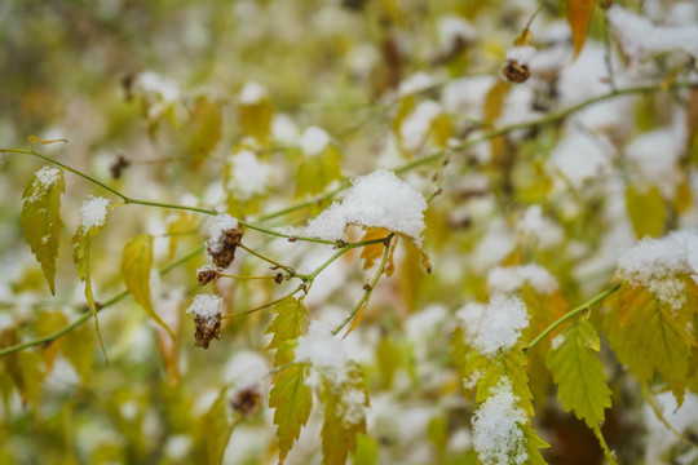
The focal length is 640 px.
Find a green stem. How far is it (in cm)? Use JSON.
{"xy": [370, 286], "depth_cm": 19.8}
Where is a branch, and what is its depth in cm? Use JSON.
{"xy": [570, 315], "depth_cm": 20.3}
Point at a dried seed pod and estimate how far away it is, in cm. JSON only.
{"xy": [224, 240], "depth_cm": 19.2}
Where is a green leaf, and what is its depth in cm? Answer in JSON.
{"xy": [84, 273], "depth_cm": 20.7}
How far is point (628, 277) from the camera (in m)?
0.206
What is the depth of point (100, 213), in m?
0.205
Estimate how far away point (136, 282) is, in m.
0.226
